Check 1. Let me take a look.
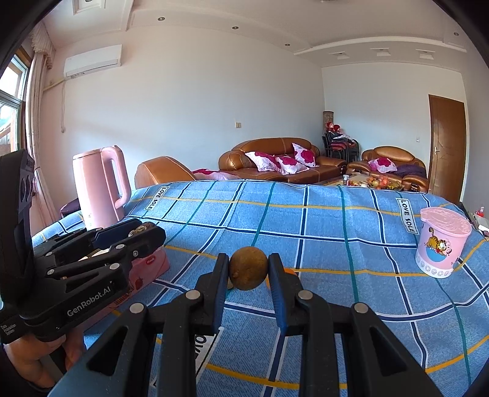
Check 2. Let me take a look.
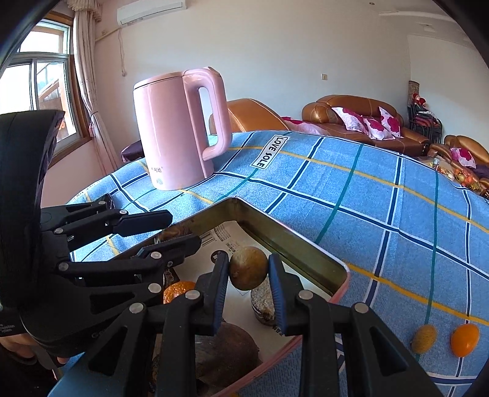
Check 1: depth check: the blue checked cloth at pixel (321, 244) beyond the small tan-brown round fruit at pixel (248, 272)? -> Yes
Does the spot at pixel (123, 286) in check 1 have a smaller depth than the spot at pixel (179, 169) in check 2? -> Yes
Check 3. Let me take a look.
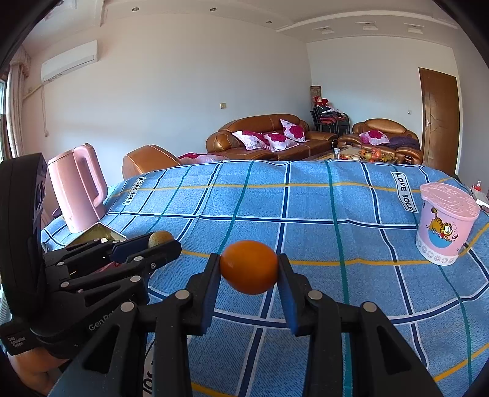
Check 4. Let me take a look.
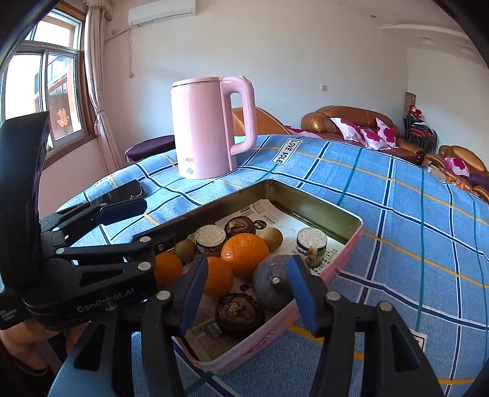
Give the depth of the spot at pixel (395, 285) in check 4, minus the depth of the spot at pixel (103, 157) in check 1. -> -227 millimeters
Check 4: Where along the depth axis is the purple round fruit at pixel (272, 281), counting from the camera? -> Approx. 126 millimeters
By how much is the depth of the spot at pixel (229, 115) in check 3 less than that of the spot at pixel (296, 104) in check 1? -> 655 millimeters
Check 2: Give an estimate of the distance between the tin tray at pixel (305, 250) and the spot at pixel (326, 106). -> Approx. 2413 millimeters
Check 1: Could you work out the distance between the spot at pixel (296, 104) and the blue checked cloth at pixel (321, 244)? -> Approx. 3802 millimeters
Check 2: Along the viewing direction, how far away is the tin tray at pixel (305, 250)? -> Approx. 149 millimeters
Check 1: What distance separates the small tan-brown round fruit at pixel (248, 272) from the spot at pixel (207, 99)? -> Approx. 2766 millimeters
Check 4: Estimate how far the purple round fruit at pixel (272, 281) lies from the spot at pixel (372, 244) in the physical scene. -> Approx. 159 millimeters
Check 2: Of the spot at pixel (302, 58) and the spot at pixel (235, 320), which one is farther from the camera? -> The spot at pixel (302, 58)
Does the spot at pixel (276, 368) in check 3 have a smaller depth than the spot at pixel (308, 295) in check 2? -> No
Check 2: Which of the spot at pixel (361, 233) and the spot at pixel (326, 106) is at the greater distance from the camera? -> The spot at pixel (326, 106)
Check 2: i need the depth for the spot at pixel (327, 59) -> Approx. 1786 millimeters
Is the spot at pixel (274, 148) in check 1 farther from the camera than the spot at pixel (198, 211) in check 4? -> Yes
